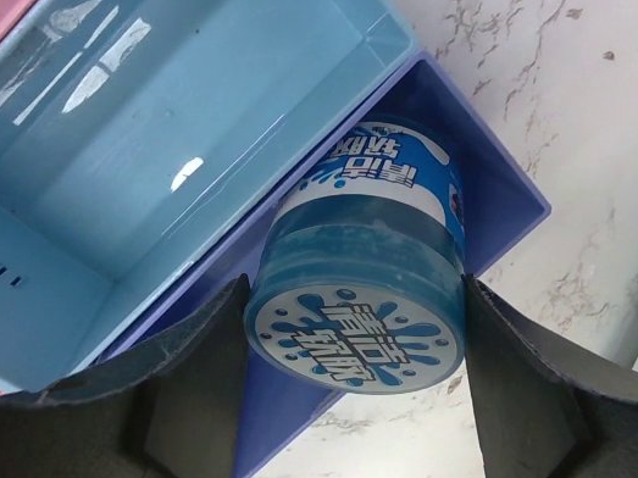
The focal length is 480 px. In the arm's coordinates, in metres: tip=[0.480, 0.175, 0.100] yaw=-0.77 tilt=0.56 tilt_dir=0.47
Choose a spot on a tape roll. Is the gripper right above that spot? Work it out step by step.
Tape roll: pixel (356, 296)
Spot straight below the gripper: (357, 290)
Error right in the image: about -0.005 m
Error up in the image: about 0.013 m
Image right, in the arm's axes = (cos(yaw), sin(yaw)) = (cos(-0.77), sin(-0.77)) = (0.718, -0.696)
Image up, in the arm's axes = (-sin(yaw), cos(yaw)) = (0.696, 0.718)
Move = error right * image right + error up * image up = -0.005 * (0.718, -0.696) + 0.013 * (0.696, 0.718) = (0.005, 0.013) m
New position = tip + move = (0.480, 0.175) + (0.005, 0.013) = (0.485, 0.188) m
Length of the move = sqrt(0.005^2 + 0.013^2) = 0.014 m
Lined up (within 0.02 m)? 0.014 < 0.02, so yes
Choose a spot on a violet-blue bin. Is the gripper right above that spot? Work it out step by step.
Violet-blue bin: pixel (506, 187)
Spot straight below the gripper: (357, 290)
Error right in the image: about 0.060 m
Error up in the image: about 0.023 m
Image right, in the arm's axes = (cos(yaw), sin(yaw)) = (cos(-0.77), sin(-0.77)) = (0.718, -0.696)
Image up, in the arm's axes = (-sin(yaw), cos(yaw)) = (0.696, 0.718)
Move = error right * image right + error up * image up = 0.060 * (0.718, -0.696) + 0.023 * (0.696, 0.718) = (0.059, -0.025) m
New position = tip + move = (0.480, 0.175) + (0.059, -0.025) = (0.539, 0.150) m
Length of the move = sqrt(0.059^2 + (-0.025)^2) = 0.064 m
Lined up (within 0.02 m)? 0.064 >= 0.02, so no
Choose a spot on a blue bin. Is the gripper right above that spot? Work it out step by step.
Blue bin: pixel (183, 162)
Spot straight below the gripper: (357, 290)
Error right in the image: about -0.060 m
Error up in the image: about 0.027 m
Image right, in the arm's axes = (cos(yaw), sin(yaw)) = (cos(-0.77), sin(-0.77)) = (0.718, -0.696)
Image up, in the arm's axes = (-sin(yaw), cos(yaw)) = (0.696, 0.718)
Move = error right * image right + error up * image up = -0.060 * (0.718, -0.696) + 0.027 * (0.696, 0.718) = (-0.024, 0.061) m
New position = tip + move = (0.480, 0.175) + (-0.024, 0.061) = (0.456, 0.236) m
Length of the move = sqrt((-0.024)^2 + 0.061^2) = 0.066 m
Lined up (within 0.02 m)? 0.066 >= 0.02, so no
